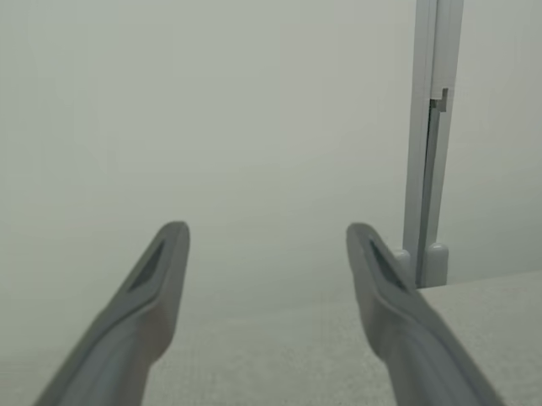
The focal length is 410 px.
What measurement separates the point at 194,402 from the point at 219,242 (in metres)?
0.36

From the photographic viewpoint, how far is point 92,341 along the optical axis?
71mm

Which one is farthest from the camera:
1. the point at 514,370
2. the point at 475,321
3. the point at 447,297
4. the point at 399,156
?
the point at 399,156

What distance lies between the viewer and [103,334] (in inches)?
2.85

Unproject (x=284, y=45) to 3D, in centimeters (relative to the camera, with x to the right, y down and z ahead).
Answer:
(1.7, -20.5, 54.2)

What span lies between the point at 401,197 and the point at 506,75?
0.23 m

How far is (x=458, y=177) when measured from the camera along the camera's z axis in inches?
25.69

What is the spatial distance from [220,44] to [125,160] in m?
0.21

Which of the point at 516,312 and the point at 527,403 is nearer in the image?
the point at 527,403

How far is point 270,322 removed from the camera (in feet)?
1.27

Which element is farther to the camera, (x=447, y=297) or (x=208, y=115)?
(x=208, y=115)

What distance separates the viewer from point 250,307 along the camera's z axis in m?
0.70

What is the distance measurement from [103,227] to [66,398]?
60.1 centimetres

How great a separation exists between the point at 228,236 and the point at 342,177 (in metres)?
0.20

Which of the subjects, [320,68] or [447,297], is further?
[320,68]

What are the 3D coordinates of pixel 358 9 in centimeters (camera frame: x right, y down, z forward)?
(11.3, -24.9, 53.3)

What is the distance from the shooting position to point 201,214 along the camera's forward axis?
2.053ft

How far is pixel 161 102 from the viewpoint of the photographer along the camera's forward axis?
55.7cm

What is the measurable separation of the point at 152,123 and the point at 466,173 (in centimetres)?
48.1

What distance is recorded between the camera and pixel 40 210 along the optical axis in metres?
0.60

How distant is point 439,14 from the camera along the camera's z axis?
551mm

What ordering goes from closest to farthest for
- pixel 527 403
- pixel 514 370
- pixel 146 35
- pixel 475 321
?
pixel 527 403, pixel 514 370, pixel 475 321, pixel 146 35

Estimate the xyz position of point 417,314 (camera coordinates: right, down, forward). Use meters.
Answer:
(0.027, 0.020, 0.074)
